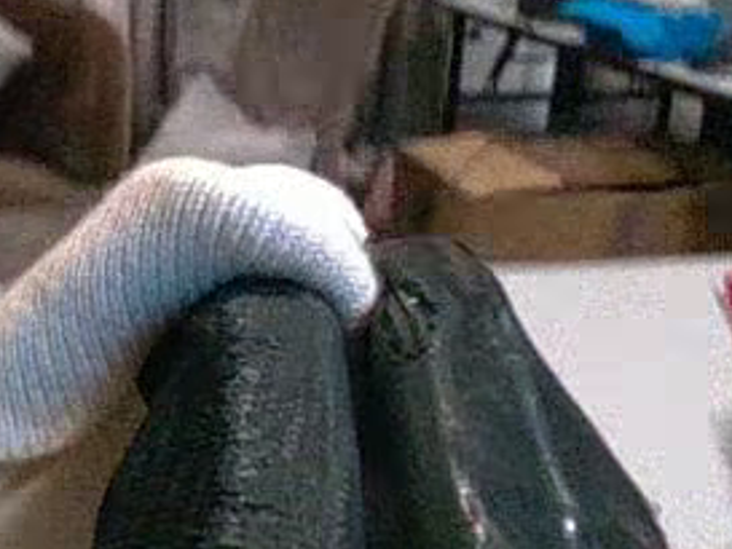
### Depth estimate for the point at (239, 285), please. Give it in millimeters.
Roughly 81 millimeters

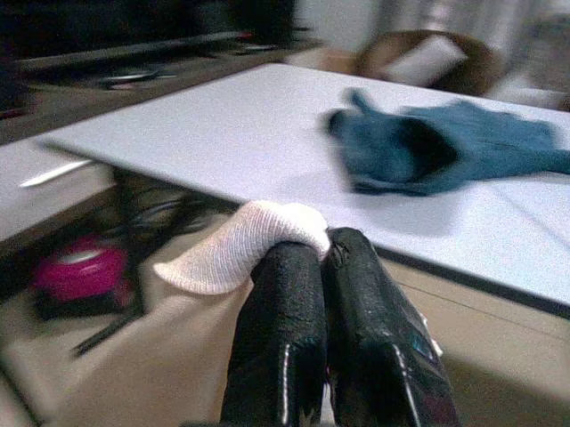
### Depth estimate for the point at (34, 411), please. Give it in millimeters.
Roughly 829 millimeters

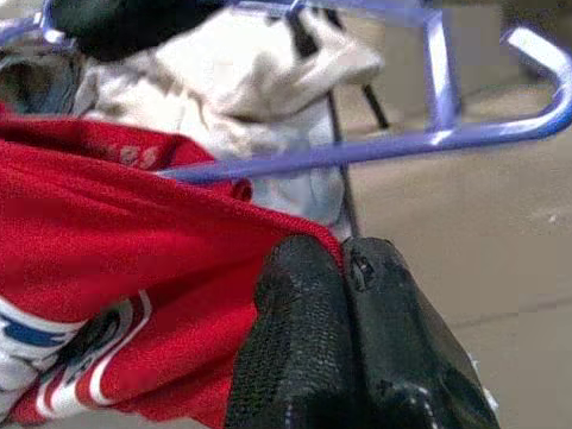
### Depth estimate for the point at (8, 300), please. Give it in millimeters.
Roughly 177 millimeters

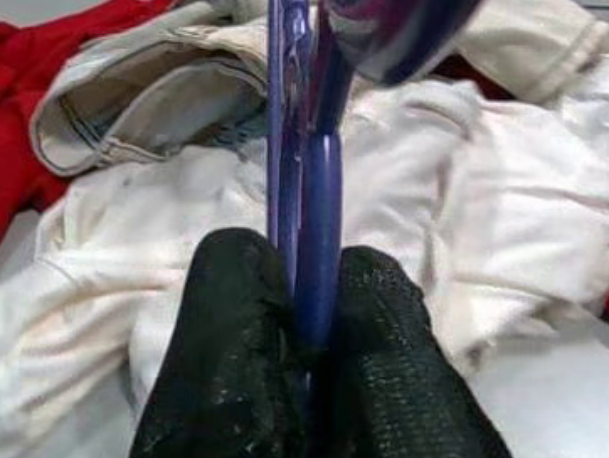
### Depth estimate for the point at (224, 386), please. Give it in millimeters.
Roughly 60 millimeters

